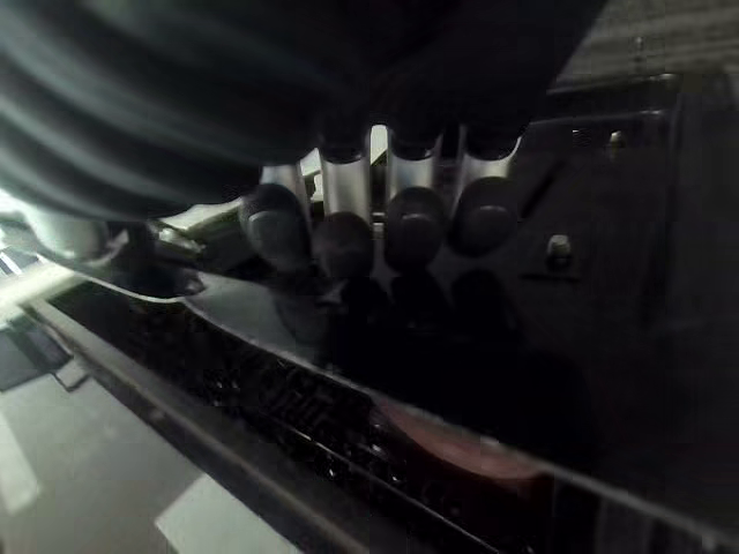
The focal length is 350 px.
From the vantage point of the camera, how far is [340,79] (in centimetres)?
6.2

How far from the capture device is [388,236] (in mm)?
86

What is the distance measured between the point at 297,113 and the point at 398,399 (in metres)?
0.061

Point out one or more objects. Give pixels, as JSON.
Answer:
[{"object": "dark dishwasher door", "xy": [599, 289]}]

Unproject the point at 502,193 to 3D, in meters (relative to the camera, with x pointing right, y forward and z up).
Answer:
(0.037, 0.090, 0.025)

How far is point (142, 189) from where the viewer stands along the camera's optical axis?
0.071 meters

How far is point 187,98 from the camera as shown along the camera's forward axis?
0.055 meters

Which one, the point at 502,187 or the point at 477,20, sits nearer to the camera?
the point at 477,20

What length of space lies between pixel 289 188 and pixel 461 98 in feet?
0.150

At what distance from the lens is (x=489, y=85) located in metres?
0.072

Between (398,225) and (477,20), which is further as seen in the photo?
(398,225)

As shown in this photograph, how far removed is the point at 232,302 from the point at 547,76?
102 mm

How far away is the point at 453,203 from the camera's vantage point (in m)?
0.121

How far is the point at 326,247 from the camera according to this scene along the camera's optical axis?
0.286 feet

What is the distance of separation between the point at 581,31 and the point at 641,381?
0.090 meters

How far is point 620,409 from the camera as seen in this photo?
0.074 meters

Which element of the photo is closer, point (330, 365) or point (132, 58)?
point (132, 58)

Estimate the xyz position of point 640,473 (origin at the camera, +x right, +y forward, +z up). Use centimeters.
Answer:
(5.4, 6.6, -3.5)
